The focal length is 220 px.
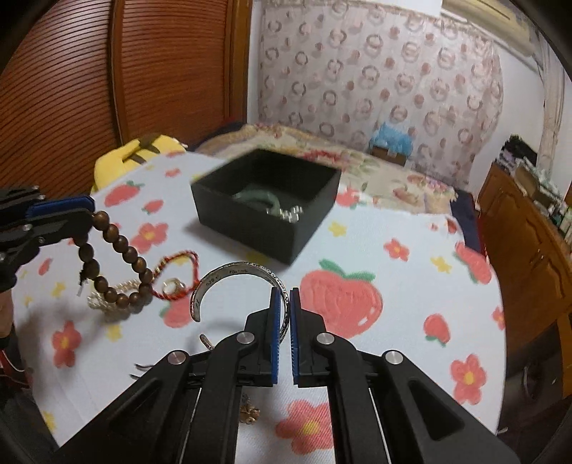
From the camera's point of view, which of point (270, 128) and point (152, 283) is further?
point (270, 128)

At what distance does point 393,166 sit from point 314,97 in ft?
3.812

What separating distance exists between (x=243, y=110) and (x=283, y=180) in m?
2.171

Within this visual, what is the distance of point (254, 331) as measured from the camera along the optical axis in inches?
3.44

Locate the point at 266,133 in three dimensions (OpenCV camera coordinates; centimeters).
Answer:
(-11.4, -66.6, 125.0)

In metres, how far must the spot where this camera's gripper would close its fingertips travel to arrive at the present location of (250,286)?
0.075

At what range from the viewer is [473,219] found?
0.807 m

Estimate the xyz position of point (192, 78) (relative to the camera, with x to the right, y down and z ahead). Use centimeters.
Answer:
(-47.7, -83.4, 82.8)

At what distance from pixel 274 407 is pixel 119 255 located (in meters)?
0.232

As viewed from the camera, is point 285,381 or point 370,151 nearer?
point 285,381

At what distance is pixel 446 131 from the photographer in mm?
1333

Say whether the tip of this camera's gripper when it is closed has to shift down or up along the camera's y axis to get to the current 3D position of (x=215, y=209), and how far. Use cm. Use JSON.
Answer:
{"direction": "up", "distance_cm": 6.9}

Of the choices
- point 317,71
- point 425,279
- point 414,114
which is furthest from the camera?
point 317,71

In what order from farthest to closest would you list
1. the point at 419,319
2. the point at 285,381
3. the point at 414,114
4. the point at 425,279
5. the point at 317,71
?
the point at 317,71, the point at 414,114, the point at 425,279, the point at 419,319, the point at 285,381

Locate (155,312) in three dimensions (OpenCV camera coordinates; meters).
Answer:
(-0.117, 0.065, 0.167)

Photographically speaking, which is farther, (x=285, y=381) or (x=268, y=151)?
(x=268, y=151)

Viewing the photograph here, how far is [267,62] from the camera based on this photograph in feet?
5.433

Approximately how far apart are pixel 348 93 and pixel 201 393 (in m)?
2.129

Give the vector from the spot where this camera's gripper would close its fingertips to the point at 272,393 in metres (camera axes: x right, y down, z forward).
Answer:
(-0.010, 0.072, 0.001)

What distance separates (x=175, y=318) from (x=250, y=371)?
0.433ft

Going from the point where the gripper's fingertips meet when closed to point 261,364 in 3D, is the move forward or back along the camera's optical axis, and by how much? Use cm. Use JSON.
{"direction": "back", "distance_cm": 5.9}

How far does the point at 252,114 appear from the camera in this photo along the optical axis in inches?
83.16

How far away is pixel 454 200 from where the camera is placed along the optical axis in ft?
3.062

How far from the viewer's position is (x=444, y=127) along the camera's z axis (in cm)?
132.7

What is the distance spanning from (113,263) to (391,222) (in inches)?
14.20

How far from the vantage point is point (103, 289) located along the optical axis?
0.128 metres

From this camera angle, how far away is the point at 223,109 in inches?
45.33
